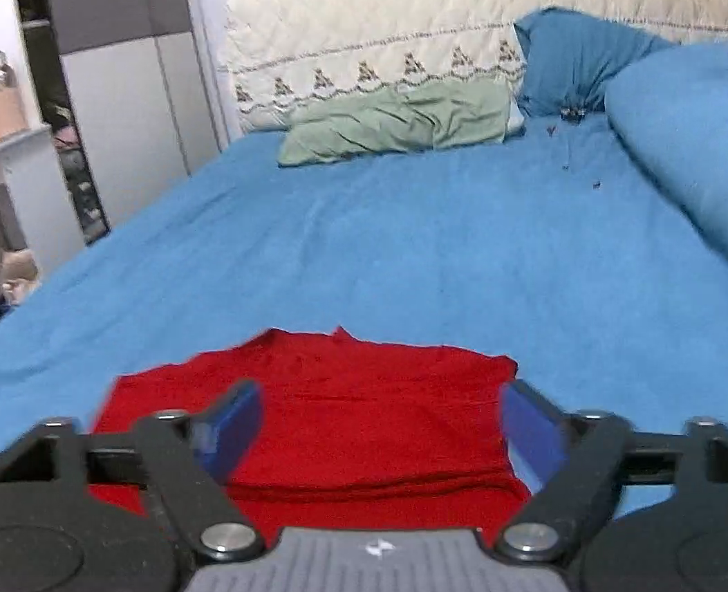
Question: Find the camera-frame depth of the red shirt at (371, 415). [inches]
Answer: Approximately 16.9 inches.

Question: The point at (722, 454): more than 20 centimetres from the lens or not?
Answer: No.

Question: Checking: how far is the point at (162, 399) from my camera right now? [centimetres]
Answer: Around 50.4 centimetres.

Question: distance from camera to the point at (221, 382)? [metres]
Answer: Approximately 0.515 metres.

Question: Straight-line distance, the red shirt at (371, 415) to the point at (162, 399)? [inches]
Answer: About 9.1 inches, straight-line.

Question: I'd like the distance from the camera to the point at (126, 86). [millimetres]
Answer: Roughly 1326 millimetres.

